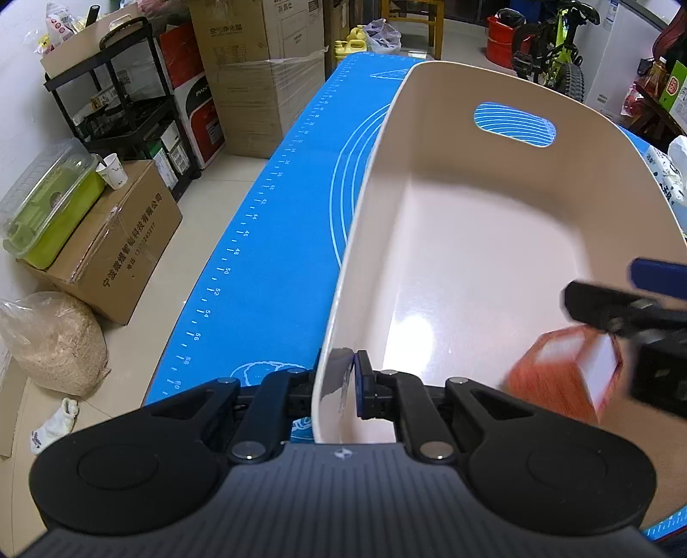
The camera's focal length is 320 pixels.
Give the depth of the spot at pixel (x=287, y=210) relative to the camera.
around 27.5 cm
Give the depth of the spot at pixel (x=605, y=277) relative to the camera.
around 20.1 cm
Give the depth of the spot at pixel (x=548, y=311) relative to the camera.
around 21.7 cm
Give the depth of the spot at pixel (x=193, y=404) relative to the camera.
around 7.6 cm
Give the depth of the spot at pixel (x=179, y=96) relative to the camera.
around 72.1 cm
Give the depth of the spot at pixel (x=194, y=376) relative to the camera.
around 19.6 cm
